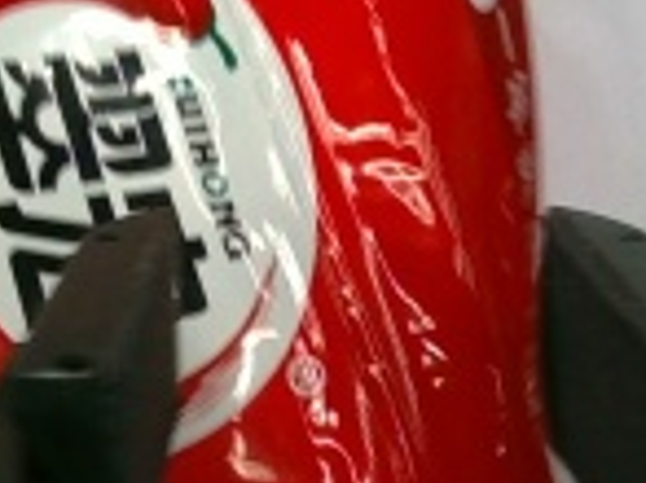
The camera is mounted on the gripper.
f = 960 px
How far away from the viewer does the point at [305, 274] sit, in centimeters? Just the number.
12.8
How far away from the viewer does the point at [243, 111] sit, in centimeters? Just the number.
13.4
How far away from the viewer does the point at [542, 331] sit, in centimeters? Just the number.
10.1
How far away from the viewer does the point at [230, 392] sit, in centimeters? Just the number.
12.5
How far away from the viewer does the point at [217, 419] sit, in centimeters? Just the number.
12.5
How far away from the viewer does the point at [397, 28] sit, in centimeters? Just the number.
13.5
